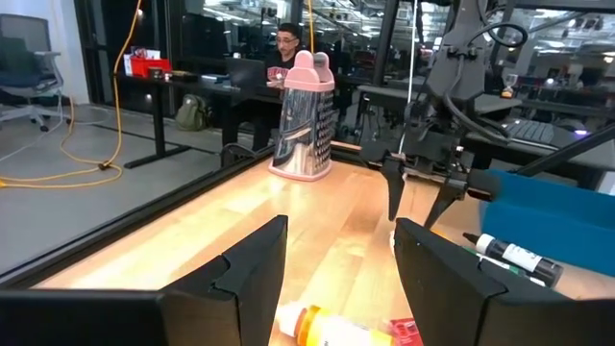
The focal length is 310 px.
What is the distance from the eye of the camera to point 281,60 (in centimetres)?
286.4

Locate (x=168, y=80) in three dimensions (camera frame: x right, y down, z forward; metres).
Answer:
(-1.069, -0.725, 2.335)

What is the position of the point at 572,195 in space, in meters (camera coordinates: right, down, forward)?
(0.474, 0.035, 0.557)

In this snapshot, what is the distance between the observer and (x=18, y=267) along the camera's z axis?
0.302 m

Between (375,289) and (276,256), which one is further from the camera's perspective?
(375,289)

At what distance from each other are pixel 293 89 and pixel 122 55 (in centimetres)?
248.0

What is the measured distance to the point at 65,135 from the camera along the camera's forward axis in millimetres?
3134

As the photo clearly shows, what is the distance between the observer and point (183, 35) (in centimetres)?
381.0

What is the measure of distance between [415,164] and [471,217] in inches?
8.35

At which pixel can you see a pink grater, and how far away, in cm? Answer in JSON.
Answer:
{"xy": [307, 114], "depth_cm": 60.5}

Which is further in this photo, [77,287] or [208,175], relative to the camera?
[208,175]

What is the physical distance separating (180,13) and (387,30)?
11.467 feet

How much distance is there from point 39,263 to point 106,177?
2.422 meters

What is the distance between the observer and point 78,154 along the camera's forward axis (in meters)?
2.736

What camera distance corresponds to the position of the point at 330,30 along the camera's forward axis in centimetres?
332.9

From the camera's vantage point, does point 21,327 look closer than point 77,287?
Yes

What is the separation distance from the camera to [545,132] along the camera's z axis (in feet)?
3.370

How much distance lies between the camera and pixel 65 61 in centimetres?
388.4
